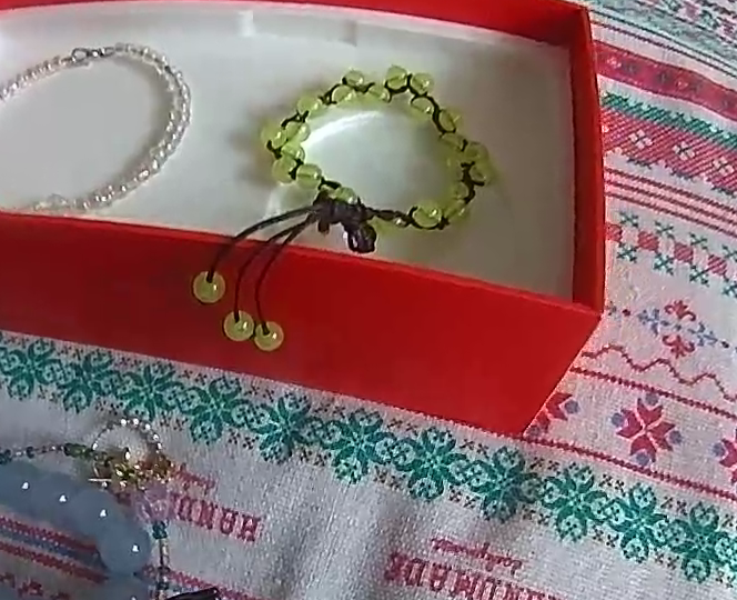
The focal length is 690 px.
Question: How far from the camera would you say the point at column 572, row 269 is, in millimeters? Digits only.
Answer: 133

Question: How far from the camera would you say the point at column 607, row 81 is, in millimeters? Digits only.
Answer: 217

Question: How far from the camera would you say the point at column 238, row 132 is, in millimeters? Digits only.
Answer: 161

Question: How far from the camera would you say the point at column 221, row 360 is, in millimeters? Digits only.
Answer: 162

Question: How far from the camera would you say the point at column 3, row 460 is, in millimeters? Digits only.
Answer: 151

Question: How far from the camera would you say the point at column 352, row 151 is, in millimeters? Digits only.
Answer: 158

